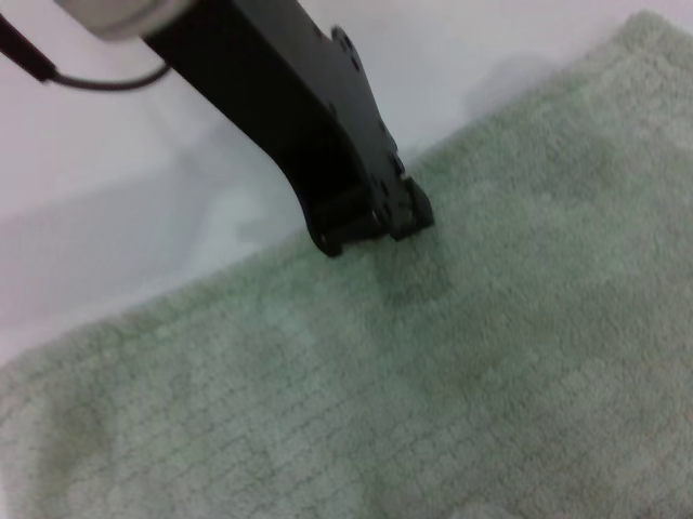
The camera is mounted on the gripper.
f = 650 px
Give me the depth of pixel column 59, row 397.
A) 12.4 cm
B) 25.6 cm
B)
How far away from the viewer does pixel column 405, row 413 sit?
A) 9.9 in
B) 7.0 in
A)
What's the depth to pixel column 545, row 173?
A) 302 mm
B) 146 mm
A)
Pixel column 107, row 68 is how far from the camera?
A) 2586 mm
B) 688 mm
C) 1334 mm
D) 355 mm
D)
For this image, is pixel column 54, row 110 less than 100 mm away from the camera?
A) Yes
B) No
B)
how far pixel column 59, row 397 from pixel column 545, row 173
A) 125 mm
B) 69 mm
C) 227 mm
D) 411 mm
C)
